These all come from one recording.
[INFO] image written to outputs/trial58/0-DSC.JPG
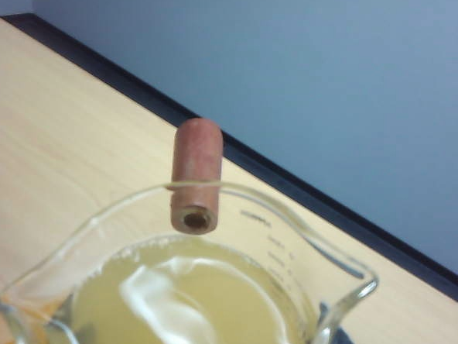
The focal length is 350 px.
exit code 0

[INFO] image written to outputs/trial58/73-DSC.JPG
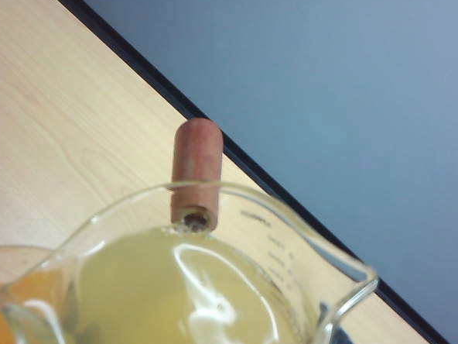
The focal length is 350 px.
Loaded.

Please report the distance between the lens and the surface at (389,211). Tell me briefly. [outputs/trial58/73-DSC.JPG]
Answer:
Depth: 1.68 m.
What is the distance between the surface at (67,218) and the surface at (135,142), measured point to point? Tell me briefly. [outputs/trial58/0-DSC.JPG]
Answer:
About 0.18 m apart.
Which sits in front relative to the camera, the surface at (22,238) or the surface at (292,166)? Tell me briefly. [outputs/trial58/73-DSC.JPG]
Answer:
The surface at (22,238) is nearer.
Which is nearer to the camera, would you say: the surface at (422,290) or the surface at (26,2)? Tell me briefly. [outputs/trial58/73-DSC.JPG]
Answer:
The surface at (26,2) is nearer the lens.
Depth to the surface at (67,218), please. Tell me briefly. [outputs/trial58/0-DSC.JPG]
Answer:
I'd say 0.42 m.
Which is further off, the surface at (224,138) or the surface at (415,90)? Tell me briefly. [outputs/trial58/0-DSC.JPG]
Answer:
The surface at (224,138), by depth.
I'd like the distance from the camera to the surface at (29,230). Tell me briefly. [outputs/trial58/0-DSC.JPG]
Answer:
It's roughly 0.39 m from the lens.
